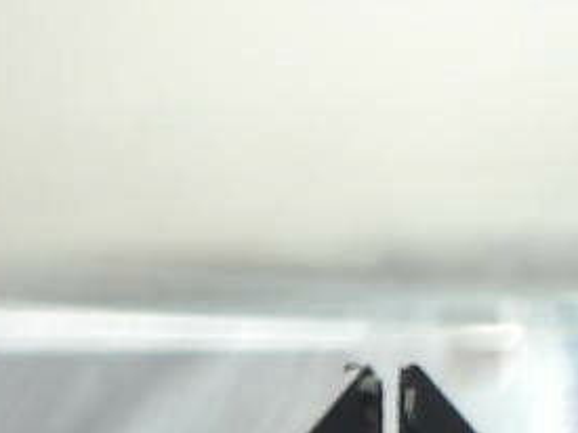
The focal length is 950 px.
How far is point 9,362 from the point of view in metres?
0.276

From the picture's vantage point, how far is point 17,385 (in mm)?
278

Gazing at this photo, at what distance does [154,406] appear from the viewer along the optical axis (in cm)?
33.2

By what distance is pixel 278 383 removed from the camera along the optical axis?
1.343 feet

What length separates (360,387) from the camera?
0.115m

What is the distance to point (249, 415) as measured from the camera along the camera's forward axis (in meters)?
0.387

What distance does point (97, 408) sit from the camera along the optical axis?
30.7 cm

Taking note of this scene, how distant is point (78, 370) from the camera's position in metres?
0.300
